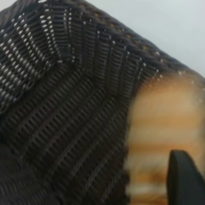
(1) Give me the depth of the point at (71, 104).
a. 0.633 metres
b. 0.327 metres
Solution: b
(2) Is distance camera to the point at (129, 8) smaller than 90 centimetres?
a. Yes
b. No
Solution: a
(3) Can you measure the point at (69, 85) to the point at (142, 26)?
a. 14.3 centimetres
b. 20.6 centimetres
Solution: a
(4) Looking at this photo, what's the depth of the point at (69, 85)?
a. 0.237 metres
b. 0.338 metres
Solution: b
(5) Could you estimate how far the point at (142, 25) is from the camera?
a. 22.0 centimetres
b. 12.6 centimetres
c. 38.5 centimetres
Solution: c
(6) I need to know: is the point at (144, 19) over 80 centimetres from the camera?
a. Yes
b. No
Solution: b
